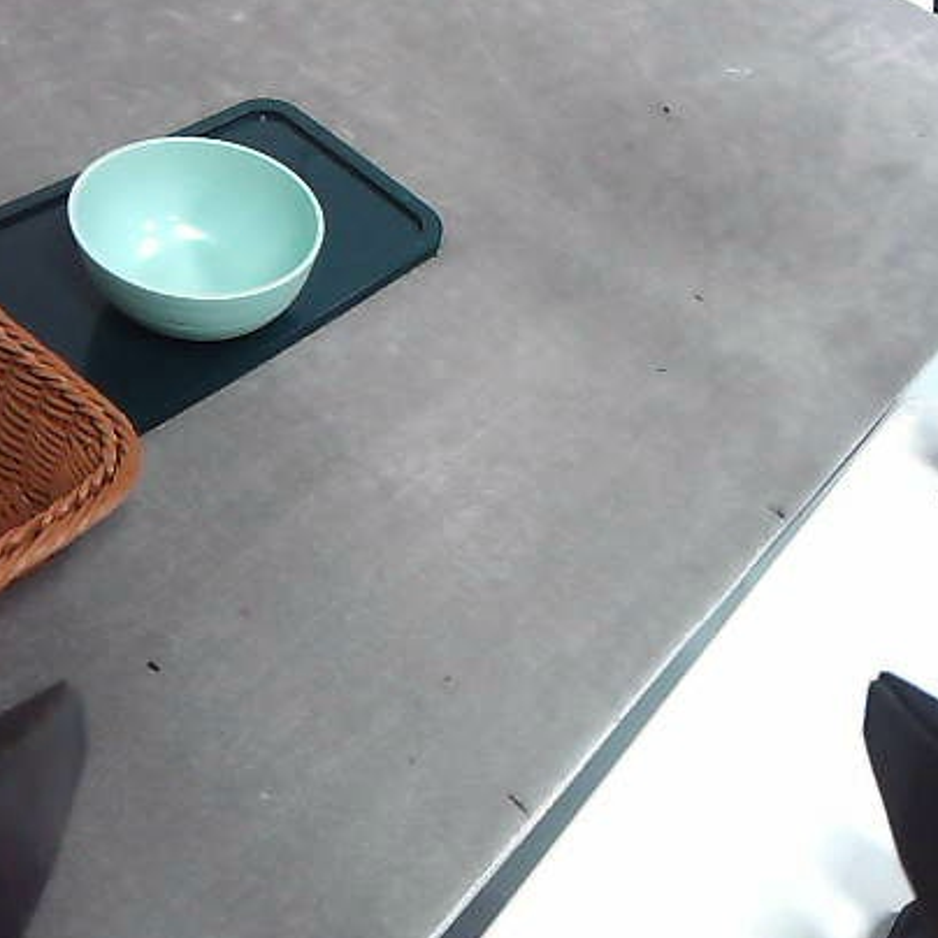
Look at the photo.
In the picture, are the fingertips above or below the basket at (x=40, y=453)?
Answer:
Below.
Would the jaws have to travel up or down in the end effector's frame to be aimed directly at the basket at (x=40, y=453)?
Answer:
Down.
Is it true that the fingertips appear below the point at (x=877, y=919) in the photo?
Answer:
Nope.
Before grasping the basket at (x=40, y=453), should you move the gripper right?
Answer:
Nope.
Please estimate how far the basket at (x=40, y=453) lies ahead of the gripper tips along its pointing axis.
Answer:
31 cm.
